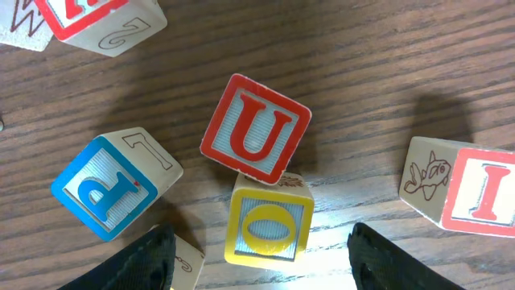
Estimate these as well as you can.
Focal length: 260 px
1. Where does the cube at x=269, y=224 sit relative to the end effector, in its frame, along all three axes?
right 0.4 cm, then up 0.5 cm, then forward 0.1 cm
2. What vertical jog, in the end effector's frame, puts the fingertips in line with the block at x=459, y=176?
up 2.3 cm
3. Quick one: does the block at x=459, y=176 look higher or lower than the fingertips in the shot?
higher
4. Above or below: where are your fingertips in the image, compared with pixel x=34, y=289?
above
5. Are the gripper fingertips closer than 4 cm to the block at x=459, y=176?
no
